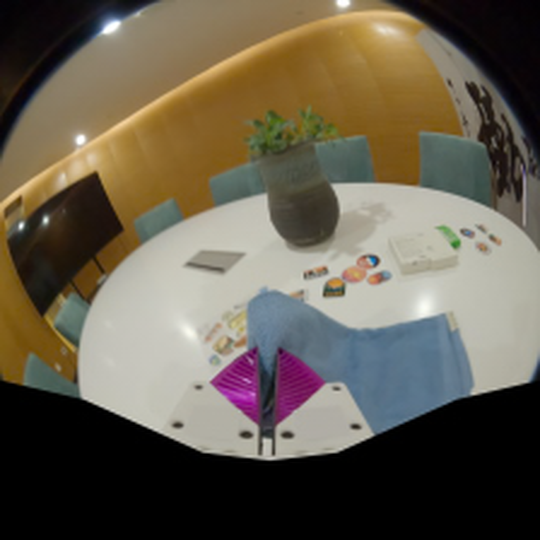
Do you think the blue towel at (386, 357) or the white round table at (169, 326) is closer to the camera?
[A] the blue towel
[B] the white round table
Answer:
A
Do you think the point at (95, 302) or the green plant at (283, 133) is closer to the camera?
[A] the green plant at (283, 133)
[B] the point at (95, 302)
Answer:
A
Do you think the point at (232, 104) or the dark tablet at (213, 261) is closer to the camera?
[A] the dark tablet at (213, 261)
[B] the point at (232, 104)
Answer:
A
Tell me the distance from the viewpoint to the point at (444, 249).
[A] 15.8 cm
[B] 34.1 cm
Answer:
B
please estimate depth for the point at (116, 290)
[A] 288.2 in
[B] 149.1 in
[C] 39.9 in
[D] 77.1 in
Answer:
C
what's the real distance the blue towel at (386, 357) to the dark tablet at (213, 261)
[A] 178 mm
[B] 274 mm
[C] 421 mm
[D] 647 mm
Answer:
D
